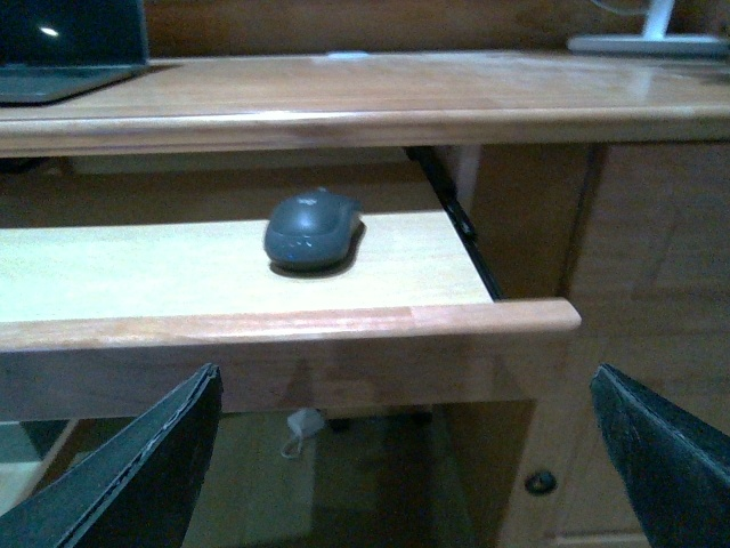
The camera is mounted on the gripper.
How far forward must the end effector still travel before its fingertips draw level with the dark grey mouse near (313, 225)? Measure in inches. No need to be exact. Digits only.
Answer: 7
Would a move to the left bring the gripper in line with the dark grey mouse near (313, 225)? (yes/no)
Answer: yes
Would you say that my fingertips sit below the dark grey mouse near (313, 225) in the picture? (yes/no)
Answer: yes
